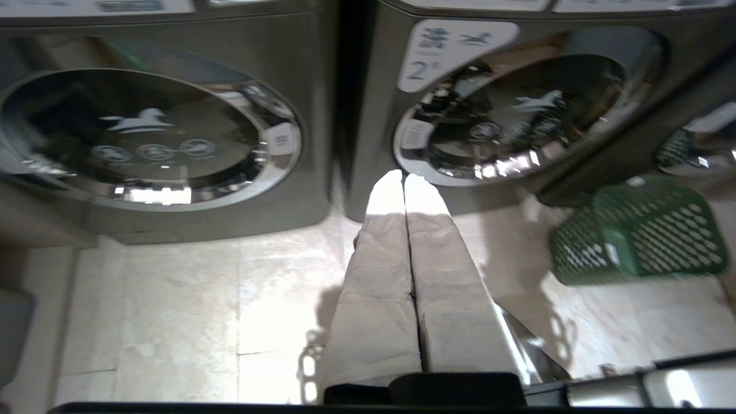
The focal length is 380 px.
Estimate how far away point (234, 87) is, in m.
0.569
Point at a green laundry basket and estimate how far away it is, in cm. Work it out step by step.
Location: (638, 229)
Edges: (633, 181), (641, 279)
Size in pixels = √((641 - 633)² + (279 - 181)²) = 98 px
Actual size ≈ 30.4 cm
Distance = focal length · actual size / size in pixels = 380 · 30.4 / 98 = 117.9 cm
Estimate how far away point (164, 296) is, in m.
1.115
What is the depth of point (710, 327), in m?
1.329
